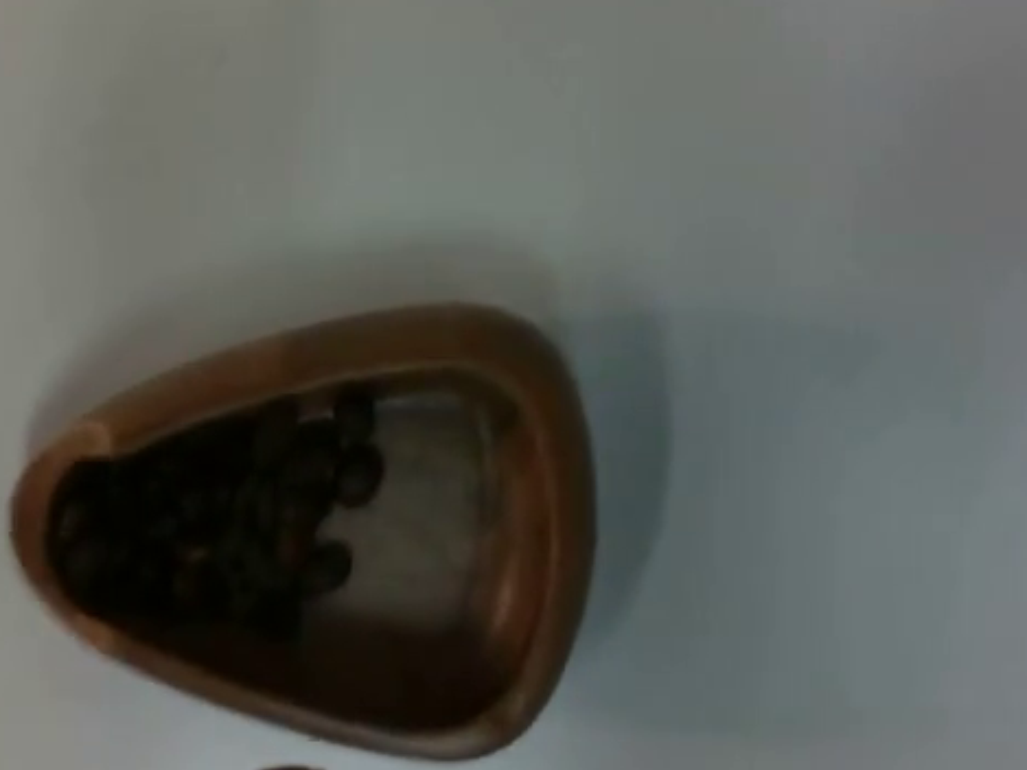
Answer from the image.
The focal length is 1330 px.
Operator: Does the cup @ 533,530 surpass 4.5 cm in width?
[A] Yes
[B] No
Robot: A
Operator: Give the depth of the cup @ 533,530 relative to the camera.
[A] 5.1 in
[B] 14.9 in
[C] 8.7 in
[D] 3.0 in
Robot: C
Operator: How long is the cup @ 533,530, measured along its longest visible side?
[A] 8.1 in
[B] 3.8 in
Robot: B
